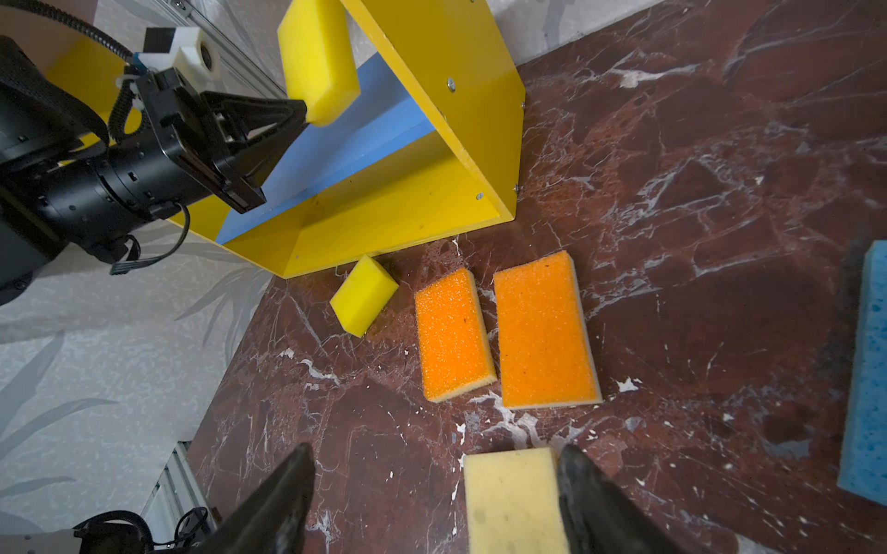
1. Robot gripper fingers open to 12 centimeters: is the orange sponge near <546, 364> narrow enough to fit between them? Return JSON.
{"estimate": true}
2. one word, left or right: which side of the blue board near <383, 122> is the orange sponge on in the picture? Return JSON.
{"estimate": "right"}
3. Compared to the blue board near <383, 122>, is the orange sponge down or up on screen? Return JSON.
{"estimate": "down"}
